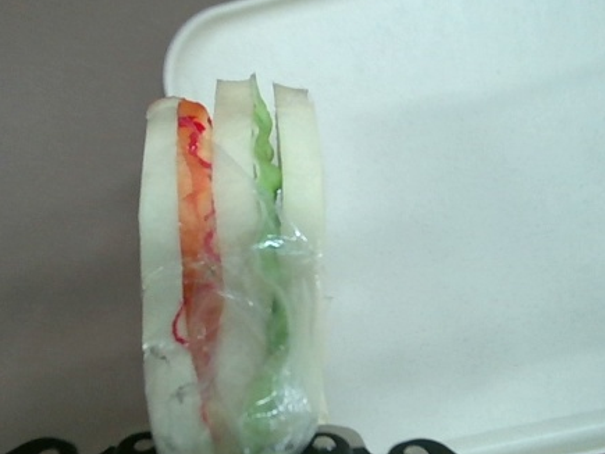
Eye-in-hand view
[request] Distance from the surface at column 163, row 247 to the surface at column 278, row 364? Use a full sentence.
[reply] Taking depth into account, the surface at column 278, row 364 and the surface at column 163, row 247 are 3.9 cm apart.
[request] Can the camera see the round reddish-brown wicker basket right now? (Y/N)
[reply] N
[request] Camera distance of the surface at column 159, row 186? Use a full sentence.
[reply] The scene depth at the surface at column 159, row 186 is 13.5 cm.
